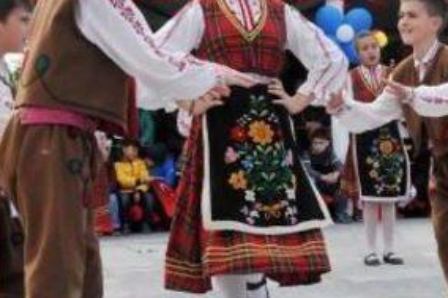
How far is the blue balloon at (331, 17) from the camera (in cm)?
1109.4
